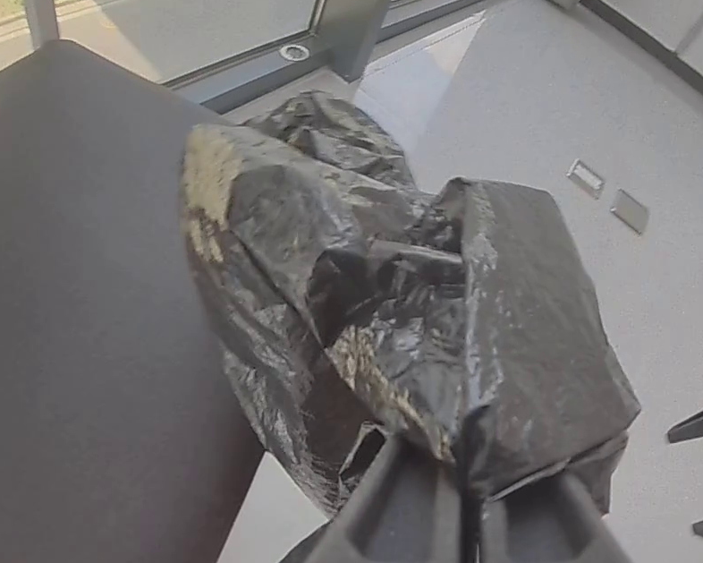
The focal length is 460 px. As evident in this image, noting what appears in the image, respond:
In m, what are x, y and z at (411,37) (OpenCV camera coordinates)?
(0.175, -0.780, 1.354)

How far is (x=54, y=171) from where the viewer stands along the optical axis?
13.24 inches

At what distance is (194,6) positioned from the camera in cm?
78.5

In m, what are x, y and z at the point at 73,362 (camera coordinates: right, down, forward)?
(-0.173, 0.057, 0.287)

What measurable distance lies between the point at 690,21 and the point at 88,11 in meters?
2.622

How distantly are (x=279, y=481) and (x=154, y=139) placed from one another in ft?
1.709

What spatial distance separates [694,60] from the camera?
6.067 feet

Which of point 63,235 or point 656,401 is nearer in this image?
point 63,235

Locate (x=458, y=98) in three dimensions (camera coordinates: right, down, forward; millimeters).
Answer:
(303, -525, 1257)

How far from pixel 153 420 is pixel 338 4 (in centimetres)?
103.0

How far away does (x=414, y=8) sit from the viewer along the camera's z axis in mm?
1353

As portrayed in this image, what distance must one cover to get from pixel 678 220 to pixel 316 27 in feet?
4.167

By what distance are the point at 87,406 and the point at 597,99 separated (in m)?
1.801

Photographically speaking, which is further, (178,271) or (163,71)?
(163,71)

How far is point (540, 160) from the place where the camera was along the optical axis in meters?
1.218

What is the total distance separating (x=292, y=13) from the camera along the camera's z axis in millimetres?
1009

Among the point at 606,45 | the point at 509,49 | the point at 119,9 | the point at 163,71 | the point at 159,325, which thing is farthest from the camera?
the point at 606,45

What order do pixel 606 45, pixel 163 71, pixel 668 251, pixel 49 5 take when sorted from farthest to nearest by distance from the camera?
pixel 606 45 > pixel 668 251 > pixel 163 71 > pixel 49 5

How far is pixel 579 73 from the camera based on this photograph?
1.577m

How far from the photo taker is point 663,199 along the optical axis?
1295 millimetres

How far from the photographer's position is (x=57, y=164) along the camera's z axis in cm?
33.9

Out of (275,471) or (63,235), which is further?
(275,471)

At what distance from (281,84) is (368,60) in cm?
24.8
